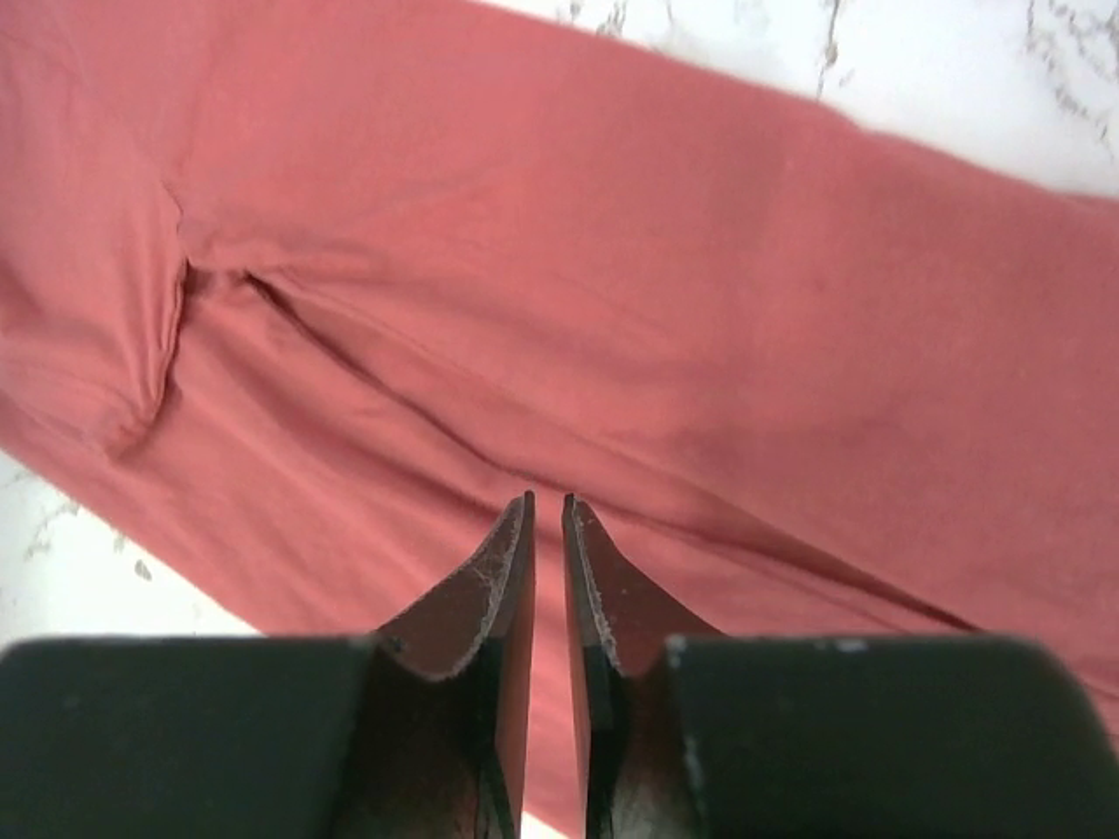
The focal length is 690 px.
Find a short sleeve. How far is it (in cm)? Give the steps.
Pixel: (91, 257)
Endpoints: (92, 102), (92, 444)
Size in pixels = 444 − 102 = 342 px
Real size ≈ 14.7 cm
Distance = focal length × real size / size in pixels = 690 × 14.7 / 342 = 29.7 cm
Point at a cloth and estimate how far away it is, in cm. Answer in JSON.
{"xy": [359, 271], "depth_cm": 24.9}
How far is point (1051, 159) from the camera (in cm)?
19.1
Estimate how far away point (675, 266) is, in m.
0.22
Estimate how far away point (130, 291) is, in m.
0.28
